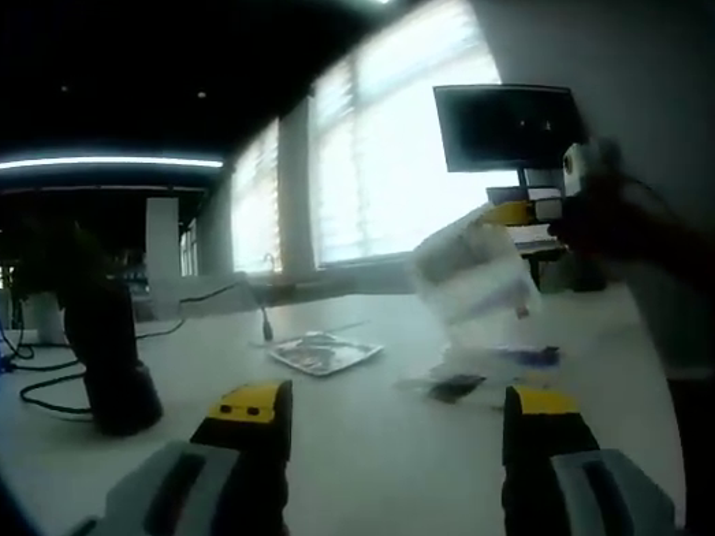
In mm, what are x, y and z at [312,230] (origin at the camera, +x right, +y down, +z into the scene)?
(-314, -259, 1986)

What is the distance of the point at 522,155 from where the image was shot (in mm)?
756

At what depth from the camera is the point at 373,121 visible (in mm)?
1522

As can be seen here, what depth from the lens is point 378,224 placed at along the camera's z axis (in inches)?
61.68

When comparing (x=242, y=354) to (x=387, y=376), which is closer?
(x=387, y=376)

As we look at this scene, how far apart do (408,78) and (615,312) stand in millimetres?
1468

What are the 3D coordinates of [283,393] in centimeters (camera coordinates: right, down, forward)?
(-3.0, 4.8, 10.4)

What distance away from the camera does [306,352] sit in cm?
43.9

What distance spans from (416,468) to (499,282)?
0.21 metres

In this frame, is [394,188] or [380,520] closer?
[380,520]

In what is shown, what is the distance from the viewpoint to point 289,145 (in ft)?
7.16

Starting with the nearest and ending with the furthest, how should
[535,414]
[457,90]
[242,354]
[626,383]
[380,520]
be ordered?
[535,414] → [380,520] → [626,383] → [242,354] → [457,90]

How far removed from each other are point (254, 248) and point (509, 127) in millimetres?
2459

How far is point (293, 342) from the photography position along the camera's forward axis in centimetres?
51.1

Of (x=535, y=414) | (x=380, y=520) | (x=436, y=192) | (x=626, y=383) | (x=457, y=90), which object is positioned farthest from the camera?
(x=436, y=192)

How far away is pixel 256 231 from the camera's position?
8.756ft

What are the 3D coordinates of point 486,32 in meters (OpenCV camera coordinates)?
(0.554, -1.117, 0.919)

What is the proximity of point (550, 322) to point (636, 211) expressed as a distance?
25.9 cm

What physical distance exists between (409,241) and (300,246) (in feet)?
3.14

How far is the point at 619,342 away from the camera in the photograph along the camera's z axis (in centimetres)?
24.6

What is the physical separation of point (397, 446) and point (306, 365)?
0.21 meters

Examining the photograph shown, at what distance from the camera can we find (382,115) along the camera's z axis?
1.48 m

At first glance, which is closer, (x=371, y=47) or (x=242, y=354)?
(x=242, y=354)
